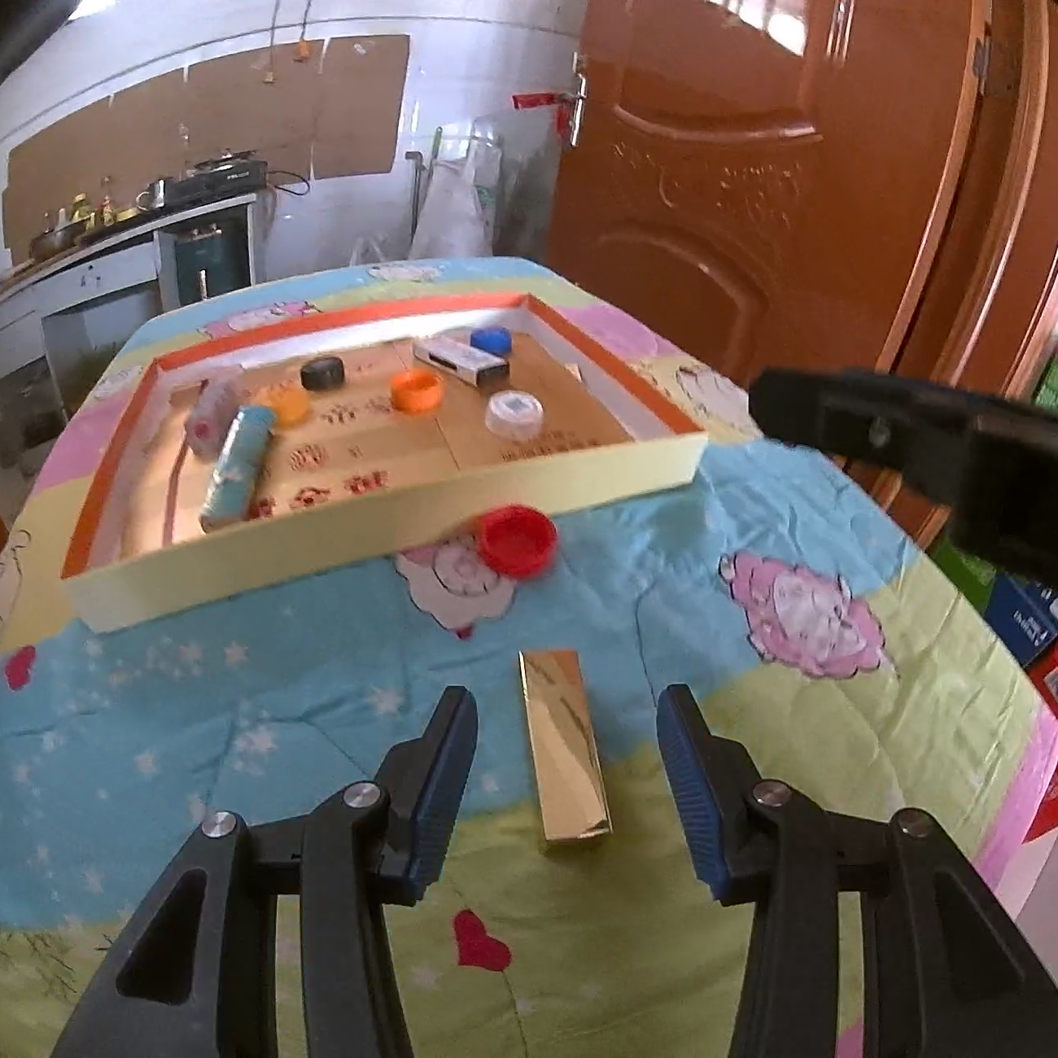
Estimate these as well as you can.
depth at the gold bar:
12.6 cm.
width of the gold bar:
1.8 cm.
